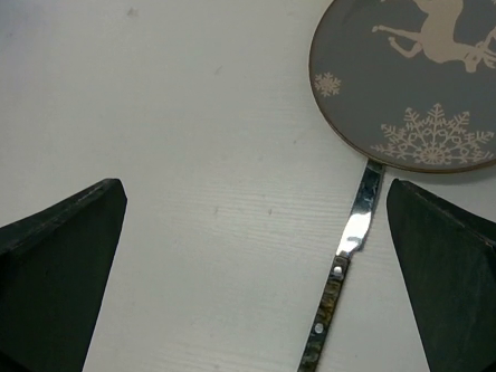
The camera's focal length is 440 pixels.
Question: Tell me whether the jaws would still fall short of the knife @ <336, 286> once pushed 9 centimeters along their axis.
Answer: nope

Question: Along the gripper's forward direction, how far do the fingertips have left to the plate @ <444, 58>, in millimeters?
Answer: Roughly 212 millimeters.

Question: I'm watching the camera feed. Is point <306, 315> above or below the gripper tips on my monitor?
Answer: In the picture, point <306, 315> is below the gripper tips.

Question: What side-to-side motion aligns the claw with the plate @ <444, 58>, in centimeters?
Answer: About 16.4 centimeters to the right, I think.

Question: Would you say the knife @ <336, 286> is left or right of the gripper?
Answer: Pretty sure it's right.

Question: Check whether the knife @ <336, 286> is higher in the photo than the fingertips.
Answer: Nope.

